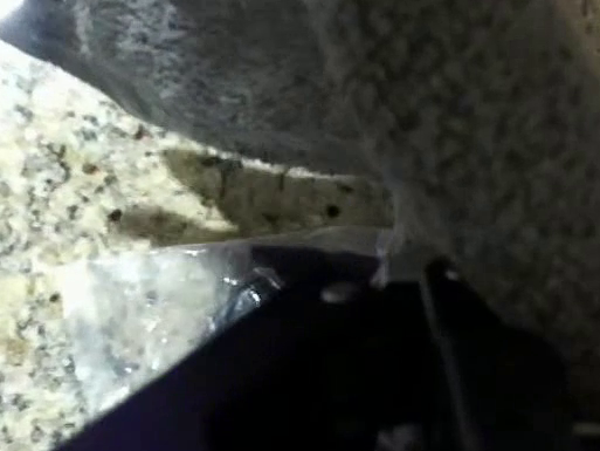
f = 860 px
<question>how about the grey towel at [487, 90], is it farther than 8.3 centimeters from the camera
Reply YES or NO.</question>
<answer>YES</answer>
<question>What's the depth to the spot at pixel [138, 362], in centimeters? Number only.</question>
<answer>31.5</answer>
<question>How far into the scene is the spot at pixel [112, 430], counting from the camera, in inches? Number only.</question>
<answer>3.8</answer>
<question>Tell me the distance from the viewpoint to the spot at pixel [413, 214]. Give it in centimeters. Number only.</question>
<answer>11.5</answer>
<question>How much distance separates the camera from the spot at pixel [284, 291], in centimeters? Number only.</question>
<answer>12.5</answer>
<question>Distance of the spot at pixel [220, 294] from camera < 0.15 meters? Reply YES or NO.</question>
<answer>NO</answer>
